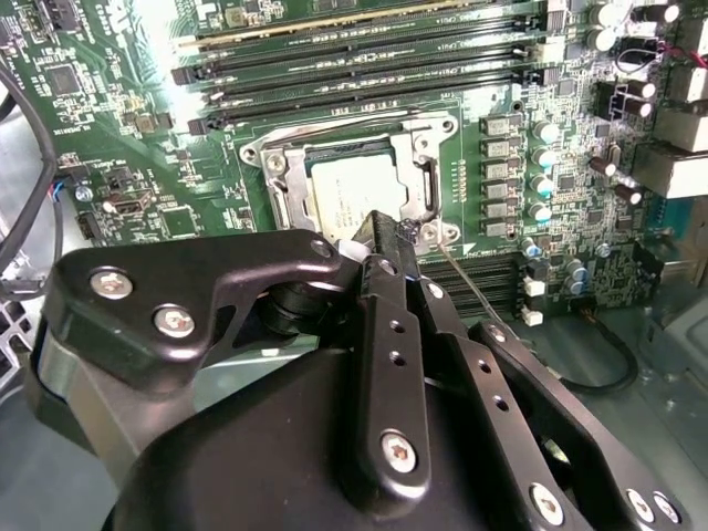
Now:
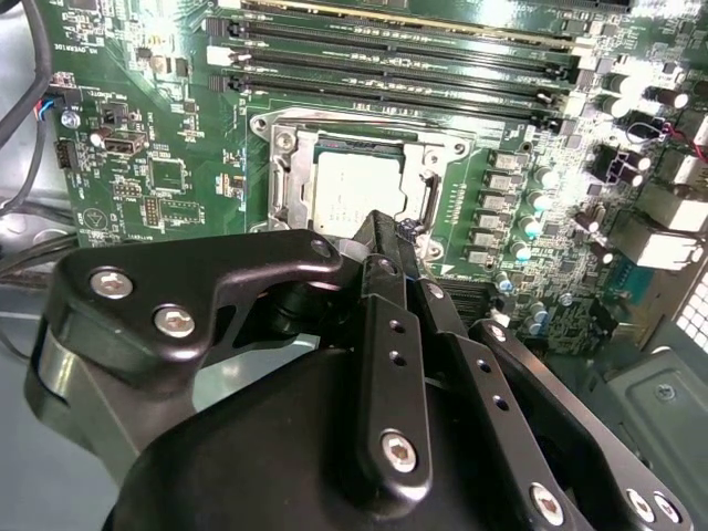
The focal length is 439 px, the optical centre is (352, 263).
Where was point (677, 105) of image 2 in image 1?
[669, 19]
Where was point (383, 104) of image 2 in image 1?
[360, 103]
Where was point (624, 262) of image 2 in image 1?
[657, 198]
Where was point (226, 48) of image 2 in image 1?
[198, 92]
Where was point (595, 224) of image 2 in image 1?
[612, 166]
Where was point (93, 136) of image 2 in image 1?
[105, 204]
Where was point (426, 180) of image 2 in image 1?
[422, 166]
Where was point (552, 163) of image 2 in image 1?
[549, 115]
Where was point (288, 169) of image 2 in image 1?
[285, 189]
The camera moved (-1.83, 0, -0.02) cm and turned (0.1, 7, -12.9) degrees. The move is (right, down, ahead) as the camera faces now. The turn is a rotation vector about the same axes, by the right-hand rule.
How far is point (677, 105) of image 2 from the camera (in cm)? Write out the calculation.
In image 1: (669, 19)
Lens distortion: small
With the camera's turn undone = (669, 19) rotated by (-0.1, -7, 12.9) degrees = (635, 105)
Parallax in x = 635 - 677 = -42 px
Pixels from centre = 635 - 352 = 283 px
Depth = (focal length × move right - pixels from centre × move ahead) / parallax = (439 × (-1.83) - 283 × (-0.02)) / (-42) = (-803.37 - (-5.66)) / (-42) = -797.71 / (-42) = 19.0 cm
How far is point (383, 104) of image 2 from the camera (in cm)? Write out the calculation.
In image 1: (360, 103)
Lens distortion: small
With the camera's turn undone = (360, 103) rotated by (-0.1, -7, 12.9) degrees = (342, 104)
Parallax in x = 342 - 383 = -41 px
Pixels from centre = 342 - 352 = -10 px
Depth = (focal length × move right - pixels from centre × move ahead) / parallax = (439 × (-1.83) - (-10) × (-0.02)) / (-41) = (-803.37 - 0.2) / (-41) = -803.57 / (-41) = 19.6 cm
